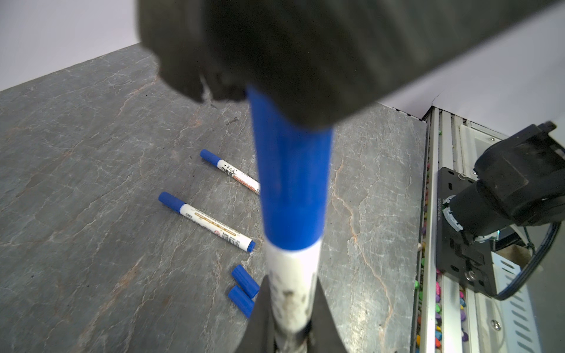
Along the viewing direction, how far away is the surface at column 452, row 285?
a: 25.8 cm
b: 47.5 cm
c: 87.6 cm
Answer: a
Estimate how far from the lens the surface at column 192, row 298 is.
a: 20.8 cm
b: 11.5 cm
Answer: a
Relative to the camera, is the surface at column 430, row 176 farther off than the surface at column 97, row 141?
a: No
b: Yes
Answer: b
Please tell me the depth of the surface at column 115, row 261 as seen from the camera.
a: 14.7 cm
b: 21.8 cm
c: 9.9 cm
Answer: b
